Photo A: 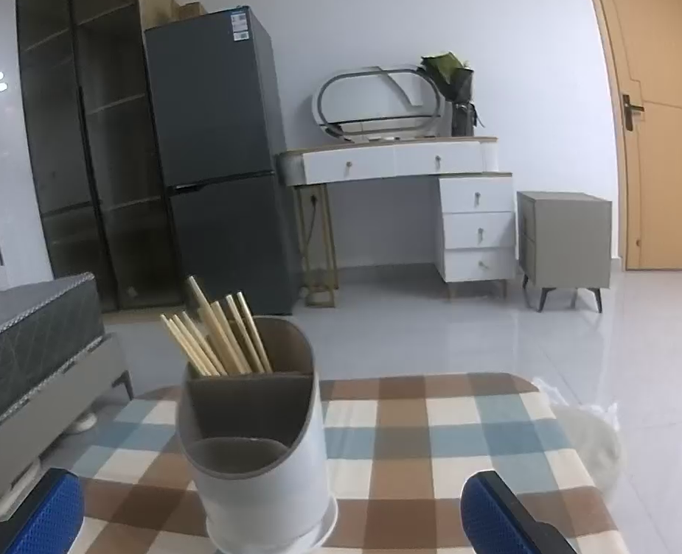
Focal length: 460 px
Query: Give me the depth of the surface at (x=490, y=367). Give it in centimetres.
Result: 137.2
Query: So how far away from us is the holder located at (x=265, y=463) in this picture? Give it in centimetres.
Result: 29.4
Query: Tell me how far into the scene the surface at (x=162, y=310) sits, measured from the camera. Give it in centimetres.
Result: 210.9
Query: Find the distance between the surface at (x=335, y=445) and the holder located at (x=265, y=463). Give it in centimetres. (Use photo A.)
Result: 19.5
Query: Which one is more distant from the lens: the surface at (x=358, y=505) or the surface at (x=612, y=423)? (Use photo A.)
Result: surface at (x=612, y=423)
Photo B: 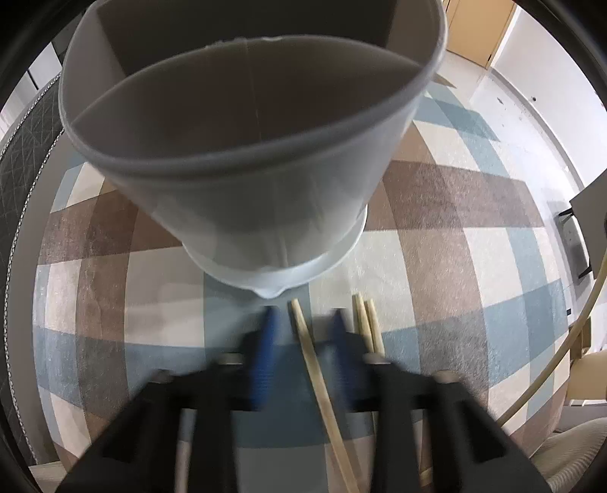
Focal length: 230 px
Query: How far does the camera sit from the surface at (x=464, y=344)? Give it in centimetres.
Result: 11.5
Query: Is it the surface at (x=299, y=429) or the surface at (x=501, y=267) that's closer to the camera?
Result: surface at (x=299, y=429)
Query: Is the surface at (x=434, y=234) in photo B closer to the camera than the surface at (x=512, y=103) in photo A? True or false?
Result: true
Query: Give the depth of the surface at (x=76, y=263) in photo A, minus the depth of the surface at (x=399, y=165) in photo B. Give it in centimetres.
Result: 193.0
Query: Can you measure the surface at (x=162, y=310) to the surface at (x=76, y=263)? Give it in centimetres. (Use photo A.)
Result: 55.9
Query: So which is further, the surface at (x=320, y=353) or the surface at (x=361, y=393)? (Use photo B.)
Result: surface at (x=320, y=353)
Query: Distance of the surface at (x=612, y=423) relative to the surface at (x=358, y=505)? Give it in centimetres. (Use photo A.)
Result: 90.7
